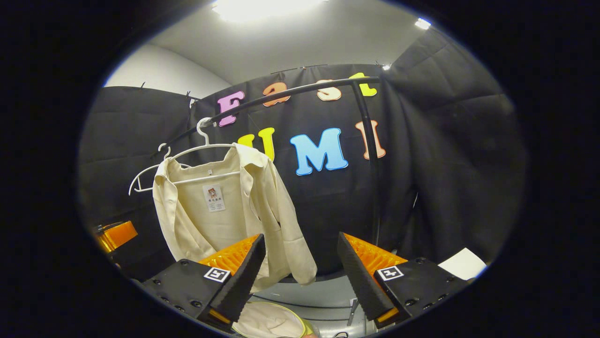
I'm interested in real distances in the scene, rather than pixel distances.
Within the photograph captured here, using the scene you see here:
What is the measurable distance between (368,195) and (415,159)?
0.423 metres

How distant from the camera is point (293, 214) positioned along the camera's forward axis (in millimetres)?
478

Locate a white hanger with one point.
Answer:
[207,146]

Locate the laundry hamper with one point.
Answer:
(272, 324)

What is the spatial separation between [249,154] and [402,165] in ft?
3.032

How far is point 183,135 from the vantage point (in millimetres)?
369

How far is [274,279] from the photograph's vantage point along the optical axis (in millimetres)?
488

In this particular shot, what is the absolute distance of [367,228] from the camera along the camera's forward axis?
35.15 inches

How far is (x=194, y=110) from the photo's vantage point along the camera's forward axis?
103.1cm

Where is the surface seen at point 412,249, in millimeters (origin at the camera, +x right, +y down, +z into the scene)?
(871, 689, 770)

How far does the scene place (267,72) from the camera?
2.241 metres

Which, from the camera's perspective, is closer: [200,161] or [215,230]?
[215,230]

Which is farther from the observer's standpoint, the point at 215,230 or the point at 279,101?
the point at 279,101

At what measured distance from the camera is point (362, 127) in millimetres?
890

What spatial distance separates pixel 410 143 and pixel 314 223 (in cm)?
88.6

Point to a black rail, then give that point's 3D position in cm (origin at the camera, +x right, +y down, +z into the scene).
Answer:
(290, 92), at (-2.5, -20.3, 29.0)

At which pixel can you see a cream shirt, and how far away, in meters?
(225, 211), 0.391 meters

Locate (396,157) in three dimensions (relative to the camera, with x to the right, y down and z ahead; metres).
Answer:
(0.625, -0.111, 0.843)

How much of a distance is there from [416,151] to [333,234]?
2.715ft

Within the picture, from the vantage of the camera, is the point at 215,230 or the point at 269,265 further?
the point at 269,265

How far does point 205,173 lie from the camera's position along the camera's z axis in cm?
36.2

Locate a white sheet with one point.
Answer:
[462,263]
